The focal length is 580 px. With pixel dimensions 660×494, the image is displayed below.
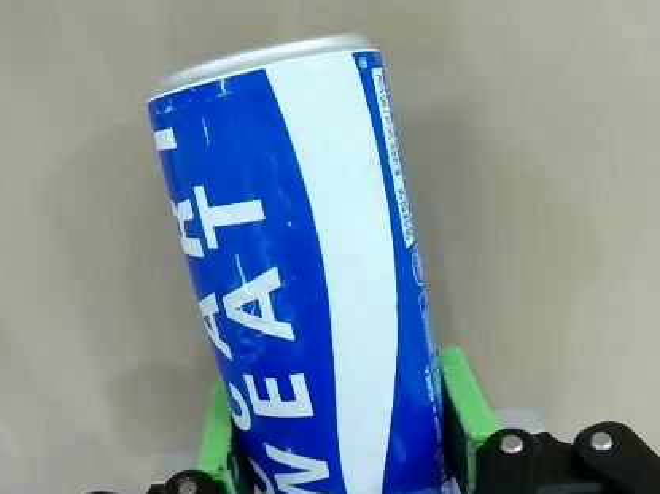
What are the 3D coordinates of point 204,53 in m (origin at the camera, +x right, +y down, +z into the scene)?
(-0.034, -0.052, 0.147)

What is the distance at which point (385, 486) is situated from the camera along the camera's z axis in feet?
0.37

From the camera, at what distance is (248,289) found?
10.4 cm

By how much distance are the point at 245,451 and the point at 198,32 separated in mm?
107

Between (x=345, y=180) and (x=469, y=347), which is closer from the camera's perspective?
(x=345, y=180)

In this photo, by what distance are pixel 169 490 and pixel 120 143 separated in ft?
0.31

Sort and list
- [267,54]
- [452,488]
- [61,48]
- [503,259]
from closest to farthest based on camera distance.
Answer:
[267,54], [452,488], [61,48], [503,259]

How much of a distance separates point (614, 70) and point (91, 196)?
159mm

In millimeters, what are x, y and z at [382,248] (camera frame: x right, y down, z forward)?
(10, 0, 105)

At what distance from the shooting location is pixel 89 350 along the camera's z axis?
16.5 cm

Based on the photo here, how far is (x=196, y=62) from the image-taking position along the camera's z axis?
0.15 m

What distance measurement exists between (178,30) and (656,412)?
20.6 centimetres

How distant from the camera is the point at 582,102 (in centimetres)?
15.5

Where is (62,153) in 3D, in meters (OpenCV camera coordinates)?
(-0.076, -0.026, 0.151)

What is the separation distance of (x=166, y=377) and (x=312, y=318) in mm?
84

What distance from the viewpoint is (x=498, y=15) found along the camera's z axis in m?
0.15

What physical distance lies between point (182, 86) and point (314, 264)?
0.130 feet

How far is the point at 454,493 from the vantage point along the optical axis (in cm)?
12.3

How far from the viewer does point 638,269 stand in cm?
16.9

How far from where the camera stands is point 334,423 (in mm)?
109

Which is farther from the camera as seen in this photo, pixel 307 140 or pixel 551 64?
pixel 551 64

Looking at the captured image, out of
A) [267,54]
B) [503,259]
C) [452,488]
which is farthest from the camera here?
[503,259]

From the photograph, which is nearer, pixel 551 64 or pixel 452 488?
pixel 452 488
